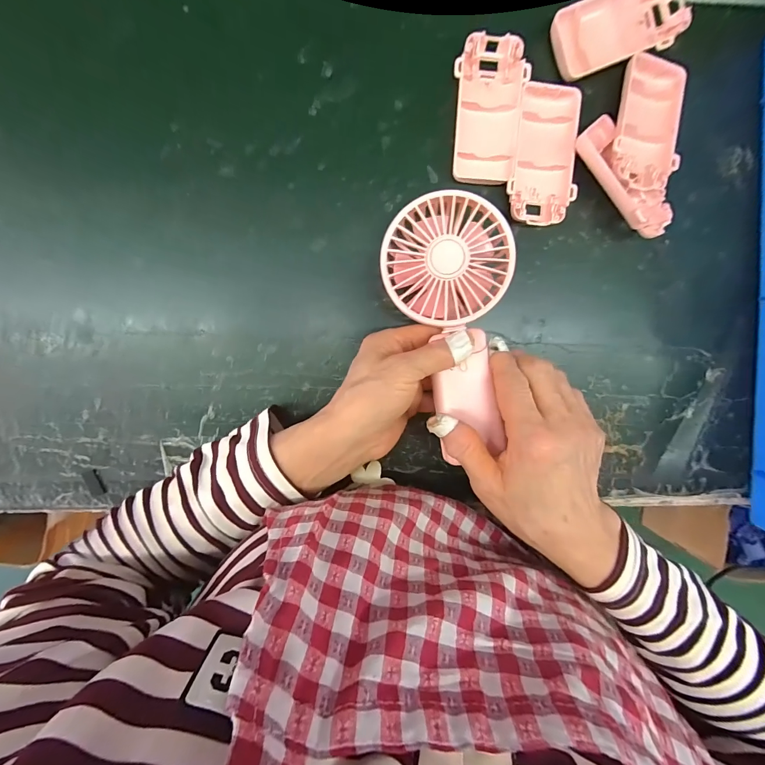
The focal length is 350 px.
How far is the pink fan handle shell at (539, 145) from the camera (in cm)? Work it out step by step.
Opposite edges: (556, 84), (536, 226)
True size ≈ 10.9 cm
Size in pixels = √((556 - 536)² + (226 - 84)²) = 143 px
Depth = focal length · true size / size in pixels = 350 · 10.9 / 143 = 26.7 cm
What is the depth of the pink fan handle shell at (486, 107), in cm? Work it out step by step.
Opposite edges: (493, 35), (490, 185)
True size ≈ 11.1 cm
Size in pixels = √((493 - 490)² + (185 - 35)²) = 150 px
Depth = focal length · true size / size in pixels = 350 · 11.1 / 150 = 25.9 cm
